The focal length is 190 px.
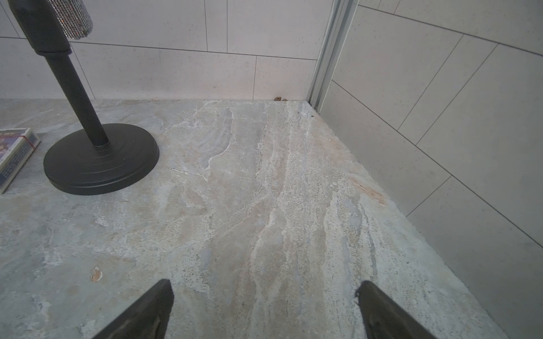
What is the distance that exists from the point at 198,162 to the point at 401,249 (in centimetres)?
27.7

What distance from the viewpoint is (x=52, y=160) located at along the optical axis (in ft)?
0.679

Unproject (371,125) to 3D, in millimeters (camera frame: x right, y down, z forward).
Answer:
(166, -68, 332)

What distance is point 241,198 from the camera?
0.773 feet

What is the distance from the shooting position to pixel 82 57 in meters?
0.305

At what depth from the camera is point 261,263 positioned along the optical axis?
0.601 feet

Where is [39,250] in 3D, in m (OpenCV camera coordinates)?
(-0.206, 0.067, 0.156)

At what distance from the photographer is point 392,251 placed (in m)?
0.220

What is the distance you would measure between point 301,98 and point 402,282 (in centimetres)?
40.4

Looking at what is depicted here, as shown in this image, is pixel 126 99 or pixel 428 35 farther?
pixel 126 99

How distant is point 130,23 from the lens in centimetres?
30.6

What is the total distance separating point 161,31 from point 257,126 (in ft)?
0.710

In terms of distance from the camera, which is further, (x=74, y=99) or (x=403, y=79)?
(x=403, y=79)

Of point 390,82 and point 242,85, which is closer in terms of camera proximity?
point 390,82

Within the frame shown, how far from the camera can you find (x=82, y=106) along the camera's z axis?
0.697ft

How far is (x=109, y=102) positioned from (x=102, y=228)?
0.266 m

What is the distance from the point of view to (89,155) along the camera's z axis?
0.223 meters

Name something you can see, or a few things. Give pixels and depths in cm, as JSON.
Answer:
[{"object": "microphone stand", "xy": [99, 159], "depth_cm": 22.3}]
